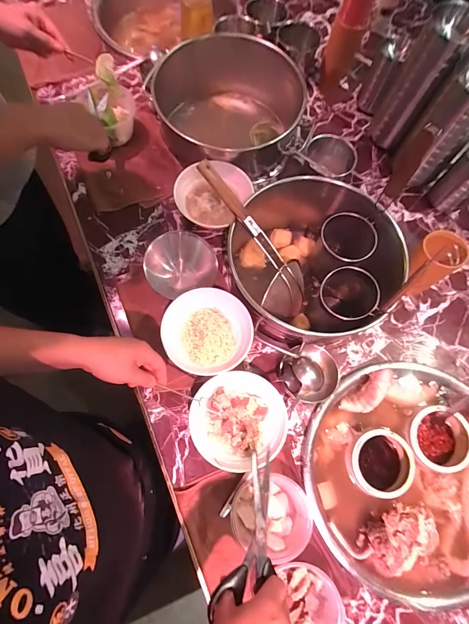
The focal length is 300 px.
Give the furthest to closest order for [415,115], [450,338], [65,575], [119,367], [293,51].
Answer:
[293,51]
[415,115]
[450,338]
[119,367]
[65,575]

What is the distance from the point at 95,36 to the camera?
35.39 inches

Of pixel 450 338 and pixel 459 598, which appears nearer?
pixel 459 598

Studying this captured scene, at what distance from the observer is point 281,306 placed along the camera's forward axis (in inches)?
27.28

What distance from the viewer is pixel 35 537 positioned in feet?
0.691

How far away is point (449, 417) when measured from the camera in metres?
0.628

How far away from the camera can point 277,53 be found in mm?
820

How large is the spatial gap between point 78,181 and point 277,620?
903mm

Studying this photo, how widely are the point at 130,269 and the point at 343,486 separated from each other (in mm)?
632

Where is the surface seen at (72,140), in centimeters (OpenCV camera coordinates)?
(-27.1, -27.3, 52.4)

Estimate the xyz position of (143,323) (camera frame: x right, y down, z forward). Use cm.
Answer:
(-19.7, 3.2, 63.5)

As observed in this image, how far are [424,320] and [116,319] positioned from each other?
69.6 cm

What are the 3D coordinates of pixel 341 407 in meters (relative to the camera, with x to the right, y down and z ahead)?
(0.217, 0.207, 0.629)

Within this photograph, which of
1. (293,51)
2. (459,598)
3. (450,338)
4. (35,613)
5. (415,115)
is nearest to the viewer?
(35,613)

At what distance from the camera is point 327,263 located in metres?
0.758

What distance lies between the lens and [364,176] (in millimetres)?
880

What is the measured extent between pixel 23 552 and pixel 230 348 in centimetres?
45.4

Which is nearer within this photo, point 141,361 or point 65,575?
point 65,575

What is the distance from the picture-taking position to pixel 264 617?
283mm

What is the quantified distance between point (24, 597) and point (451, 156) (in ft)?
3.440

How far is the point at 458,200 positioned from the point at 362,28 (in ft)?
1.637

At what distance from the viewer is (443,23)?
0.739m

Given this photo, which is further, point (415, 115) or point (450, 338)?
point (415, 115)
